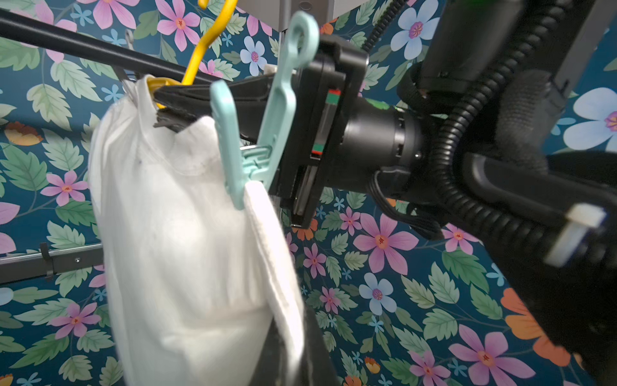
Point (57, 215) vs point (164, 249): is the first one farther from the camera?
yep
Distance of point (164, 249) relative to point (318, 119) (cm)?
It's about 8.6 cm.
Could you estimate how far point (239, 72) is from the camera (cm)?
Roughly 55.0 cm.
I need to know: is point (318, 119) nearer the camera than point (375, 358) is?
yep
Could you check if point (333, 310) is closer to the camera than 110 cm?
yep
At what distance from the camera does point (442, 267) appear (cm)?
Maybe 38.3 cm.
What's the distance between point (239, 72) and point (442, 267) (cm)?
60.3 cm or so.
